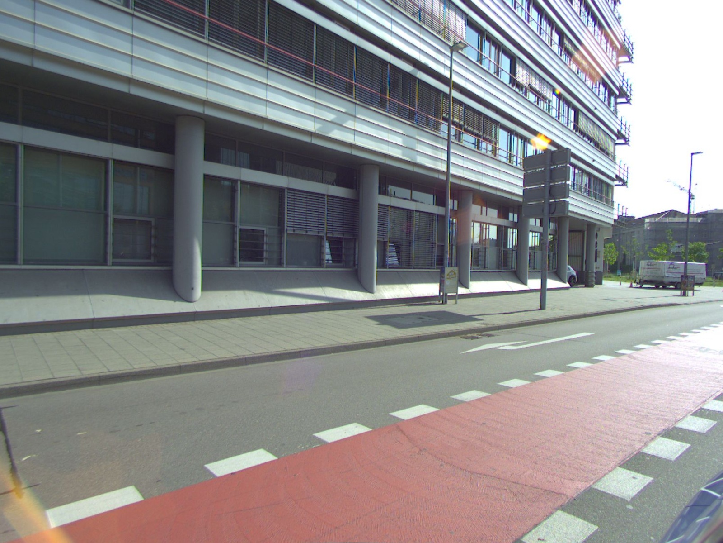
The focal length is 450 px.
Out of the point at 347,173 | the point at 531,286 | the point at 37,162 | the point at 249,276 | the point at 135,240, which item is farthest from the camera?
the point at 531,286

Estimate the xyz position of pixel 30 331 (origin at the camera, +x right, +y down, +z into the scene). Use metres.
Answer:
(-5.68, 0.98, 7.63)

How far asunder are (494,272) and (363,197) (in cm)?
984

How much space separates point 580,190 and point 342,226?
19129 mm

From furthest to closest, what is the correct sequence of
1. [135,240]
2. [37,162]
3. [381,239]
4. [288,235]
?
[381,239] > [288,235] > [135,240] > [37,162]

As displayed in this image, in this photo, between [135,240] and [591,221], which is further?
[591,221]

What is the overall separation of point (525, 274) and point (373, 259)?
466 inches

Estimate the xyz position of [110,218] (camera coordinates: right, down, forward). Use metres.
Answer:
(-5.21, -1.06, 9.22)

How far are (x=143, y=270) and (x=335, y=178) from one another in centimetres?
647

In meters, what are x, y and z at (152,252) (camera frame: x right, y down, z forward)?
(-4.69, -0.41, 9.99)

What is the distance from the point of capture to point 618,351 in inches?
330

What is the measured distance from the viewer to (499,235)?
933 inches

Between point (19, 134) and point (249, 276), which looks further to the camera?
point (249, 276)

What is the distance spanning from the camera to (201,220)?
998cm

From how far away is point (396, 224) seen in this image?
1663 cm

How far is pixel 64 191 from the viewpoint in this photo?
8941mm

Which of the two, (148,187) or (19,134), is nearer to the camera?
(19,134)

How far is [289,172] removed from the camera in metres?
12.7

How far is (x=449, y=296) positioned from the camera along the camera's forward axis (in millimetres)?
17326

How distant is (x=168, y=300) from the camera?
949 centimetres

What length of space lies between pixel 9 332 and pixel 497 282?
17984 millimetres

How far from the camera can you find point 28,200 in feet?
27.6

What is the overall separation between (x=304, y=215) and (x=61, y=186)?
19.5 ft
